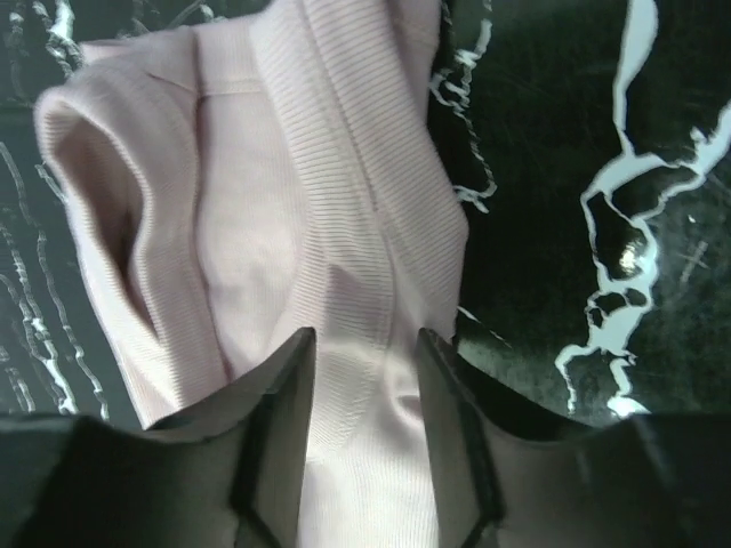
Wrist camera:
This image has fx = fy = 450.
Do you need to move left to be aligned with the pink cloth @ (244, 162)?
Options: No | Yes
Yes

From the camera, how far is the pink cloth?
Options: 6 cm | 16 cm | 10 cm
16 cm

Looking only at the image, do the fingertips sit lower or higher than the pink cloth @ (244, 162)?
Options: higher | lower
lower

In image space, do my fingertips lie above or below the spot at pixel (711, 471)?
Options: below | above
above

